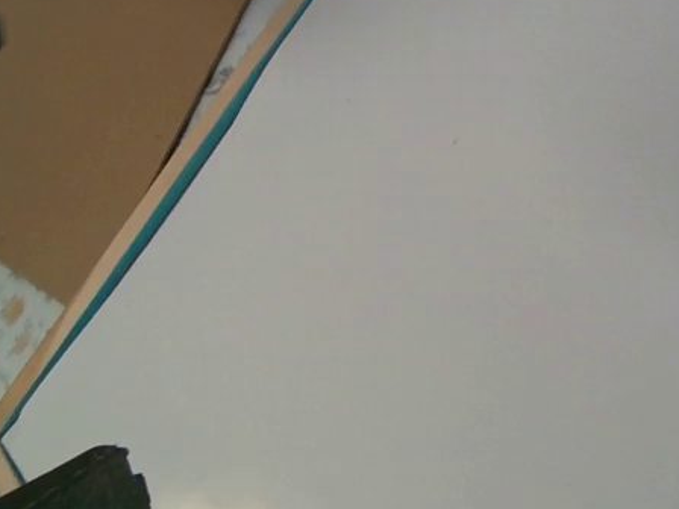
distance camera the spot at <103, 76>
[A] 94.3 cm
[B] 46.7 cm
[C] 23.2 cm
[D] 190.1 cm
B
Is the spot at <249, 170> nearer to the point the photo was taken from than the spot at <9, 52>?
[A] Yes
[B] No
A
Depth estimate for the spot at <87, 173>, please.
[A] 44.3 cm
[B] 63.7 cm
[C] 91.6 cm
A
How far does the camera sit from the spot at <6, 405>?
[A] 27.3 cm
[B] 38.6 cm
B
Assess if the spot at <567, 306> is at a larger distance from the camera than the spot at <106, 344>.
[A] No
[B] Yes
A
